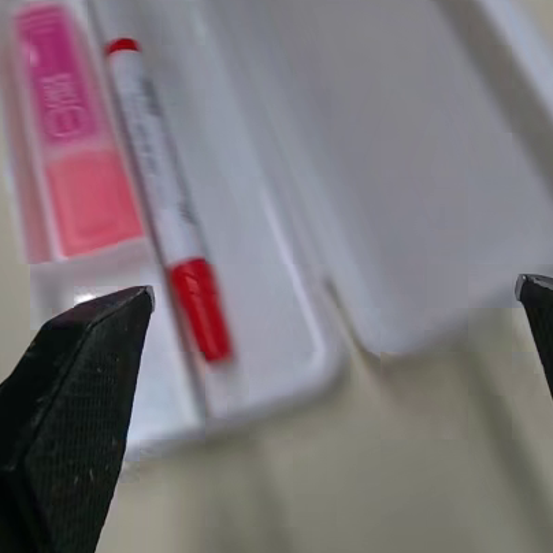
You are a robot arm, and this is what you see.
Query: Verify: width of the highlighter at (91, 207) > 10 mm?
Result: yes
